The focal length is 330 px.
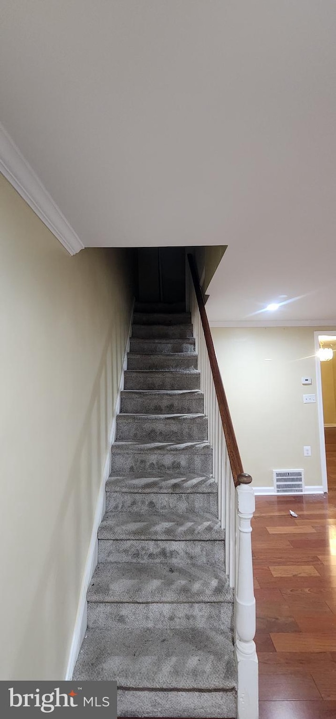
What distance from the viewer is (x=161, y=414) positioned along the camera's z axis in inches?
119

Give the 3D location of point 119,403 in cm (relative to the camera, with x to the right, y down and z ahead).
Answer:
(-43, 39, 301)

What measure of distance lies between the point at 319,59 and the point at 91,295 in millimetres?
1603

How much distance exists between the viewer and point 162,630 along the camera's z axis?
177cm

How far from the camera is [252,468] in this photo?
163 inches

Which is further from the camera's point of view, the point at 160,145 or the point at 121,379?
the point at 121,379

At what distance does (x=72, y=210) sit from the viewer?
140 centimetres

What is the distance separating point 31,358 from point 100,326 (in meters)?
1.17

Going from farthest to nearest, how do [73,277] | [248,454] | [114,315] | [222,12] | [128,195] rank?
[248,454], [114,315], [73,277], [128,195], [222,12]

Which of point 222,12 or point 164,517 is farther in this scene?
point 164,517

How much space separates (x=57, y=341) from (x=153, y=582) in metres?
1.46

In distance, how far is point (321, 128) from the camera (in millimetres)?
966

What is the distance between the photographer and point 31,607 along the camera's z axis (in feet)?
3.86

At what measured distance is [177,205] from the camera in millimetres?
1377

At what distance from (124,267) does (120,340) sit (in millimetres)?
986

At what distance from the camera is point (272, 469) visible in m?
4.17

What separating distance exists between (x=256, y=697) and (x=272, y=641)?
1.56ft

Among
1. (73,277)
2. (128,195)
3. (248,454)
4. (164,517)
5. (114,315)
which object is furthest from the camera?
(248,454)

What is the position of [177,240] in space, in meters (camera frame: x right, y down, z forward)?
(0.05, -0.63, 1.75)

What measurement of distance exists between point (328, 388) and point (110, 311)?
6.85 m

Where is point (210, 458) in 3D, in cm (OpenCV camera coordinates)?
(33, 76, 257)

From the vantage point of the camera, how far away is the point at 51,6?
2.08 ft

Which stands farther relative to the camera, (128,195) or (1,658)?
(128,195)
